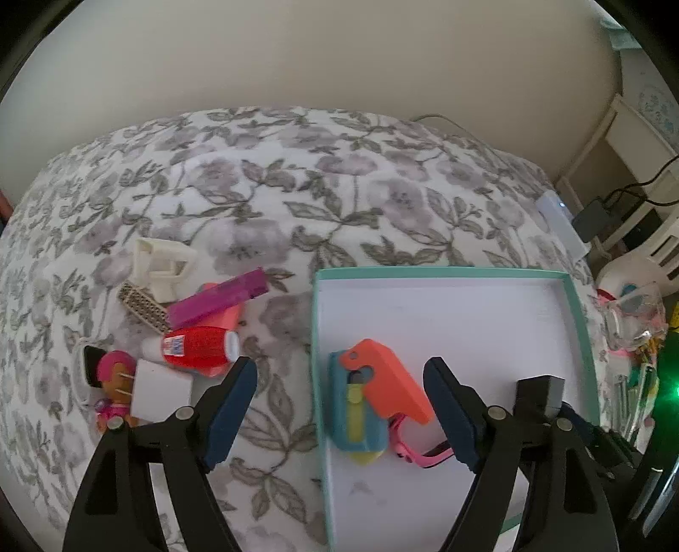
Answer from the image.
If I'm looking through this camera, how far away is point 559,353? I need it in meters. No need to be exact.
~0.20m
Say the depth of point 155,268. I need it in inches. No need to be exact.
~7in
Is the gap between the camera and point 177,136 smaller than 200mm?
no
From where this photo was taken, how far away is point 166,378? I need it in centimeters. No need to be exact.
~14cm
